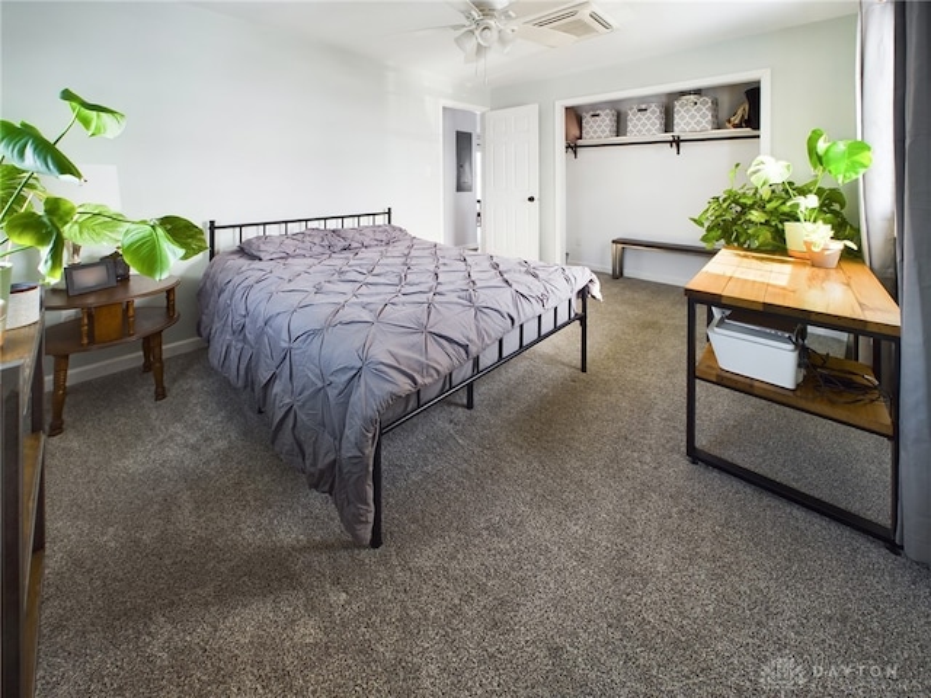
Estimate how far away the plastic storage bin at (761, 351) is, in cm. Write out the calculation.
Edges: (708, 338), (801, 360)
Physical size ~ 36.0 cm
Size in the image = sqrt((801 - 708)**2 + (360 - 338)**2) = 96 px
Focal length ~ 490 px
Distance = focal length * physical size / size in the image = 490 * 36.0 / 96 = 183.8 cm
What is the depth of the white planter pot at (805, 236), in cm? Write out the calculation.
Edges: (784, 234), (831, 234)
Physical size ~ 23.2 cm
Size in the image = 831 - 784 = 47 px
Distance = focal length * physical size / size in the image = 490 * 23.2 / 47 = 241.9 cm
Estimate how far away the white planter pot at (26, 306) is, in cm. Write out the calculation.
Edges: (20, 283), (20, 328)
Physical size ~ 15.6 cm
Size in the image = 328 - 283 = 45 px
Distance = focal length * physical size / size in the image = 490 * 15.6 / 45 = 169.9 cm
